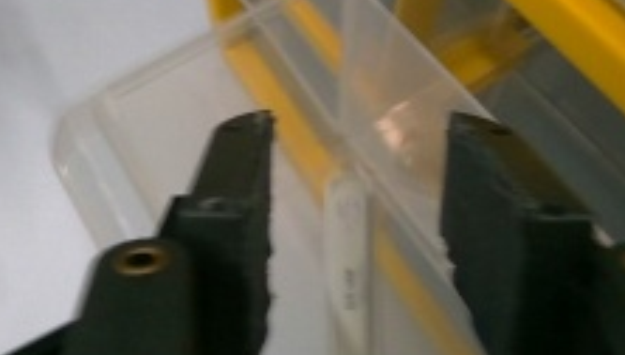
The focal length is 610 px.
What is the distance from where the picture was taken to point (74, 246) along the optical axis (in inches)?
12.71

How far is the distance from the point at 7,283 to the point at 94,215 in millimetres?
226

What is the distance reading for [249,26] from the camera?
0.142m

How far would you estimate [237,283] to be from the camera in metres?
0.075

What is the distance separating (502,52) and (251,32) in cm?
12.2

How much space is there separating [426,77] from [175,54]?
0.192ft

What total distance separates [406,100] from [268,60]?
3.7 centimetres

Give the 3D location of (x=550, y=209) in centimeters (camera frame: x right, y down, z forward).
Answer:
(2.9, 0.4, 7.6)

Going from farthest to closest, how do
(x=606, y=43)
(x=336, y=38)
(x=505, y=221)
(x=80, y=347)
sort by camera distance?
1. (x=336, y=38)
2. (x=606, y=43)
3. (x=505, y=221)
4. (x=80, y=347)

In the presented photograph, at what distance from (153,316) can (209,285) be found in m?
0.015

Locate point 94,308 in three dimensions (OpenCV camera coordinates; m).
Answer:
(-0.022, 0.013, 0.062)

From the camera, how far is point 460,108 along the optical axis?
13.4 centimetres

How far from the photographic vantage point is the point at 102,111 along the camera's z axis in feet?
0.419

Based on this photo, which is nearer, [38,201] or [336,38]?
[336,38]

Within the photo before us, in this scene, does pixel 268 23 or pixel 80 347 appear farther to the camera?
pixel 268 23

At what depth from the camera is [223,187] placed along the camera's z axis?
8.0 centimetres

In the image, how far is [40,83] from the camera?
0.367 metres

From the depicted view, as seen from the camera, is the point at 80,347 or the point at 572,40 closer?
the point at 80,347

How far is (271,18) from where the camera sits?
0.474 ft

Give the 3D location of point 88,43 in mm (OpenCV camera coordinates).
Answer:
(-143, -85, 381)

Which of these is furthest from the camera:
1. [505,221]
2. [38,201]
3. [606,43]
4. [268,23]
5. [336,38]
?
[38,201]

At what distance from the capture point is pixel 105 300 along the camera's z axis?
0.206ft
